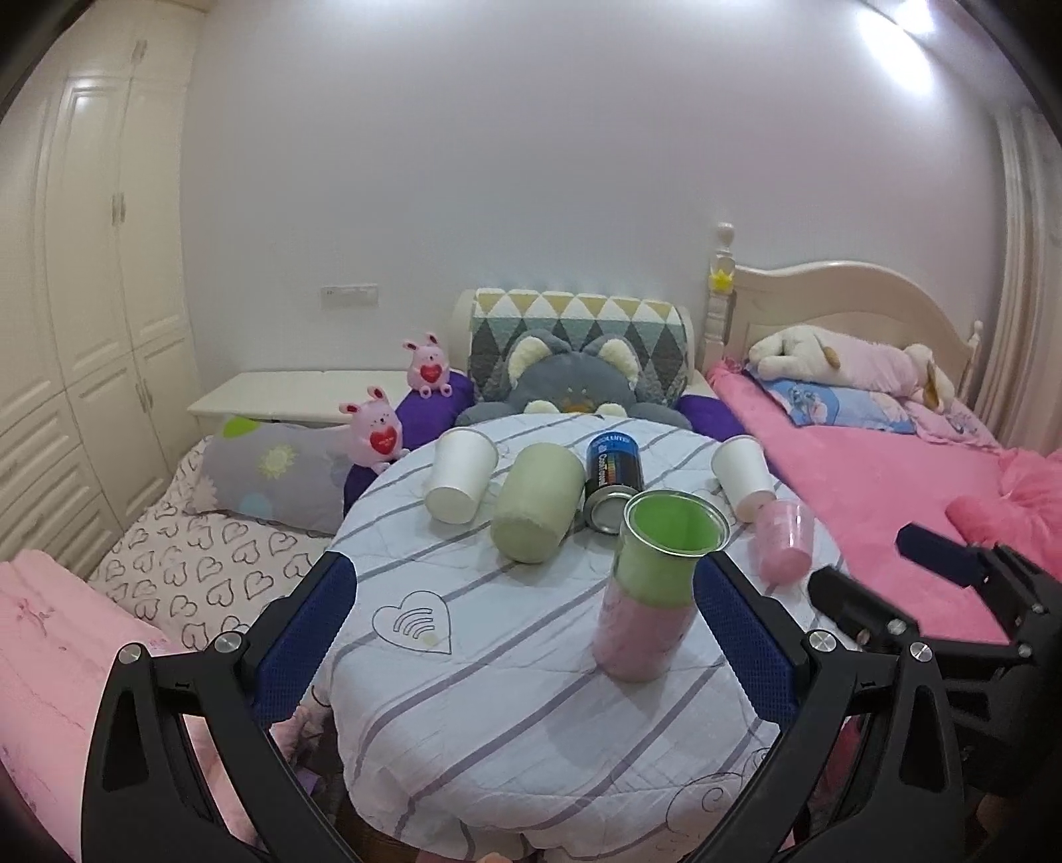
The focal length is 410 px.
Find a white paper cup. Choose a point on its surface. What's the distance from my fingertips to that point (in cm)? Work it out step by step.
Where the fingertips would meet: at (520, 543), depth ≈ 13.1 cm
White paper cup: at (460, 482), depth ≈ 38.6 cm
Ahead = object depth - fingertip depth = 38.6 - 13.1 = 25.5 cm
Right of the fingertips ≈ -5.7 cm
Down from the fingertips ≈ 0.9 cm
Total distance = √(ahead² + right² + down²) = √(25.5² + (-5.7)² + 0.9²) = 26.1 cm
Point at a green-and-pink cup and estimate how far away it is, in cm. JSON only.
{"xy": [654, 585], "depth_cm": 21.1}
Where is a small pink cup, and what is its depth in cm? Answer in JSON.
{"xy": [786, 542], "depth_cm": 30.5}
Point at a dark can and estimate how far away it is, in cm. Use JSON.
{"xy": [611, 480], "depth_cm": 38.3}
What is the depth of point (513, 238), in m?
1.199
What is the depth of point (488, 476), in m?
0.420
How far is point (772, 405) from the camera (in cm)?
103.9
